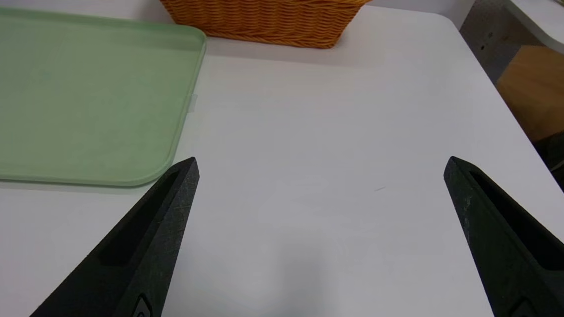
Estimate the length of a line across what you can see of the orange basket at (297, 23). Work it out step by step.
Actual size ≈ 22.3 cm
Edges: (180, 24), (347, 24)
Size in the image = 347 - 180 = 167 px
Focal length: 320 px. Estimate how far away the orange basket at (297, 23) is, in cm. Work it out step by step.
Depth = focal length · actual size / size in the image = 320 · 22.3 / 167 = 42.7 cm
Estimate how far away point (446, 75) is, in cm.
45.5
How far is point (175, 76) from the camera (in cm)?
38.0
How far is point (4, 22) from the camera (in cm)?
40.7
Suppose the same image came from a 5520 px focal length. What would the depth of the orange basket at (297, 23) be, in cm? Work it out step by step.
Depth = focal length · actual size / size in the image = 5520 · 22.3 / 167 = 737.1 cm
